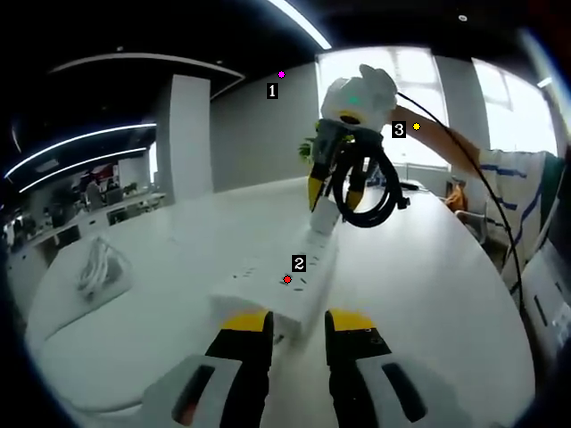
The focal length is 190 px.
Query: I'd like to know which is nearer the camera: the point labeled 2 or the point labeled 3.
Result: point labeled 2
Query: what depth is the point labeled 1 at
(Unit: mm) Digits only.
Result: 2215
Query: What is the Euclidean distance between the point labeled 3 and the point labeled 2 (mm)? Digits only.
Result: 302
